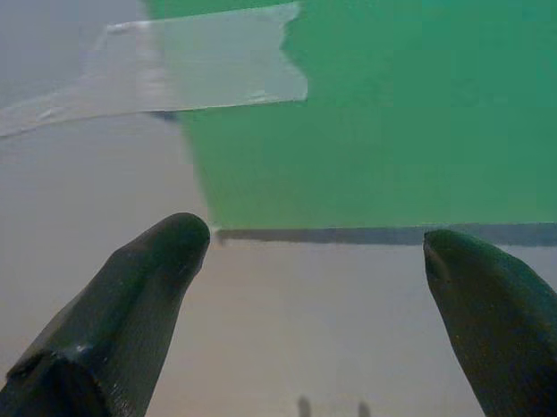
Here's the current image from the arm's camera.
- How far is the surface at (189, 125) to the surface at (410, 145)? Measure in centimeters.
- The segment joining the surface at (189, 125) and the surface at (410, 145) has a length of 12cm.
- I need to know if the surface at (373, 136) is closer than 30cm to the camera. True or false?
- true
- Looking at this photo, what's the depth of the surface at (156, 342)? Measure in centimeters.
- In camera coordinates, the surface at (156, 342) has a depth of 7cm.
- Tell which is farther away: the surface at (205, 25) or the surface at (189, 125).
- Seen from the camera, of the surface at (205, 25) and the surface at (189, 125) the further one is the surface at (189, 125).
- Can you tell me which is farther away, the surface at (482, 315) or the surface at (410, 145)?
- Between the surface at (482, 315) and the surface at (410, 145), the one lying at greater depth is the surface at (410, 145).
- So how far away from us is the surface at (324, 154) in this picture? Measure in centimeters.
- The depth of the surface at (324, 154) is 20cm.
